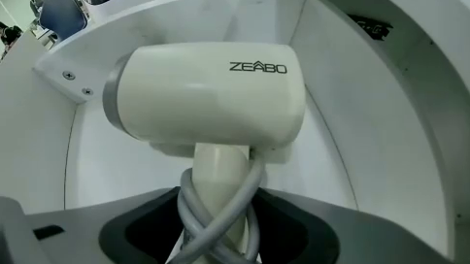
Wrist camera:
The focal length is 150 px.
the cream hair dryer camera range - 82 mm.
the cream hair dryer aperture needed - 66 mm.
